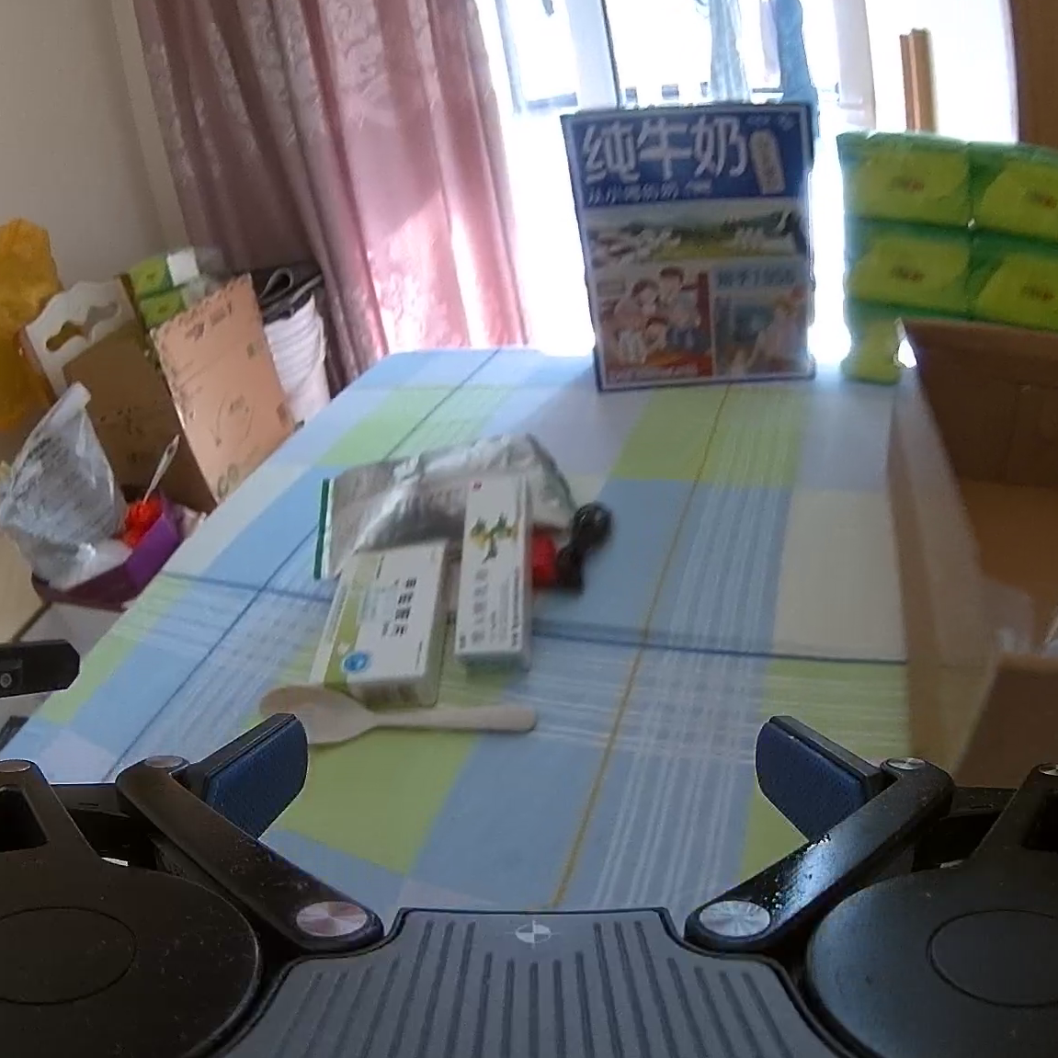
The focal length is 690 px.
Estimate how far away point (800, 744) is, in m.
0.11
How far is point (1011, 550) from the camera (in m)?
0.40
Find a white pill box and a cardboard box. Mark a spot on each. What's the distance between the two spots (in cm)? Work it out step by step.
White pill box: pixel (495, 585), depth ≈ 40.5 cm
Cardboard box: pixel (995, 490), depth ≈ 44.5 cm
Difference across the image ≈ 38.8 cm
Depth difference = 44.5 - 40.5 = 4.0 cm
Straight-line distance = √(difference across the image² + depth difference²) = √(38.8² + 4.0²) = 39.0 cm
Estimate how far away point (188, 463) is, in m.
1.20
